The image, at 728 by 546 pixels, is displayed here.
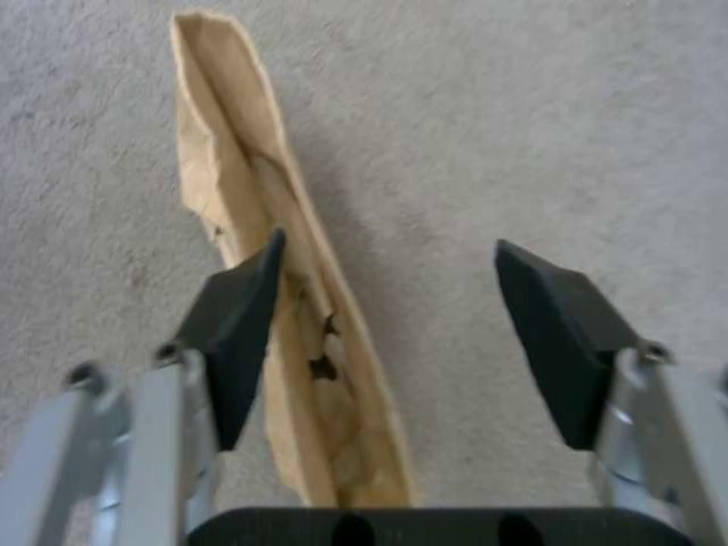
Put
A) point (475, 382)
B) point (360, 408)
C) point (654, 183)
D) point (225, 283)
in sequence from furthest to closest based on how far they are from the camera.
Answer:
point (654, 183), point (475, 382), point (360, 408), point (225, 283)

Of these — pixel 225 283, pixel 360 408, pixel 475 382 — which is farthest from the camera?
pixel 475 382

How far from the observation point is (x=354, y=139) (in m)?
0.243

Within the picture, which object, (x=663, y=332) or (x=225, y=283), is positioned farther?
(x=663, y=332)

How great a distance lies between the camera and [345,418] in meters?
0.161

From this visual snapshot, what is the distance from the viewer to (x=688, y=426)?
0.064 m

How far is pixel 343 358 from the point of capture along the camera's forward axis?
6.38 inches

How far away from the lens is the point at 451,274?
22.5 centimetres

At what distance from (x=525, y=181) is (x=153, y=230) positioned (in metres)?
0.233

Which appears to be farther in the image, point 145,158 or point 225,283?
point 145,158

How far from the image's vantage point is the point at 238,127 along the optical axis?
0.173m

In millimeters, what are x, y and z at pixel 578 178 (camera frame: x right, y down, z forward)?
(141, -48, 245)

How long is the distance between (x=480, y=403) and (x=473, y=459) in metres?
0.023

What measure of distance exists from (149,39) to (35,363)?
0.551 ft

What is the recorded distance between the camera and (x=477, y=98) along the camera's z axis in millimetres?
255

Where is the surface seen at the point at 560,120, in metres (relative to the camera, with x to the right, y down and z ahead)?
(0.134, -0.081, 0.255)

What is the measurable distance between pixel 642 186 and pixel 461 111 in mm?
126

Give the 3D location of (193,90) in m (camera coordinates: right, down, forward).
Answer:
(-0.076, -0.062, 0.164)

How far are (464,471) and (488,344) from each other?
55mm

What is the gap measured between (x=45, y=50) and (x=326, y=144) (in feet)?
0.636

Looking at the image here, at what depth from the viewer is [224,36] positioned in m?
0.170

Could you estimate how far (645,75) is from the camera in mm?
268

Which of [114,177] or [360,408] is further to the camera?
[114,177]
